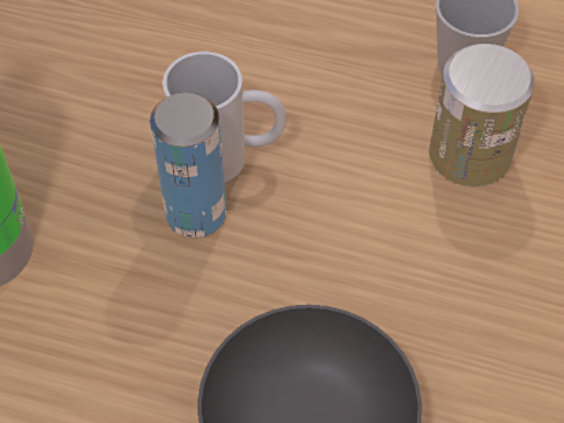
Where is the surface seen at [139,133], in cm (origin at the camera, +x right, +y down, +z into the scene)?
(-13.1, -7.1, 95.8)

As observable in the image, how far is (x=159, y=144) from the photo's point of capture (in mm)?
795

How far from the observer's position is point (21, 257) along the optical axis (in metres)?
0.86

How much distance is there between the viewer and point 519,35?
1028 mm

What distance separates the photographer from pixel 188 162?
802 mm

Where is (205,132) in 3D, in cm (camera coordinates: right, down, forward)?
(-5.8, -5.9, 78.8)

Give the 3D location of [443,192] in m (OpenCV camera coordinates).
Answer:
(0.143, -0.016, 0.920)

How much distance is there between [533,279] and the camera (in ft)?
2.85

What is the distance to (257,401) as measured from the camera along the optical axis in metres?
0.80

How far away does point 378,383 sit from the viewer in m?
0.80

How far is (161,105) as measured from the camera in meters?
0.80

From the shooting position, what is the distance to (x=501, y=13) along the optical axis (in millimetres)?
968
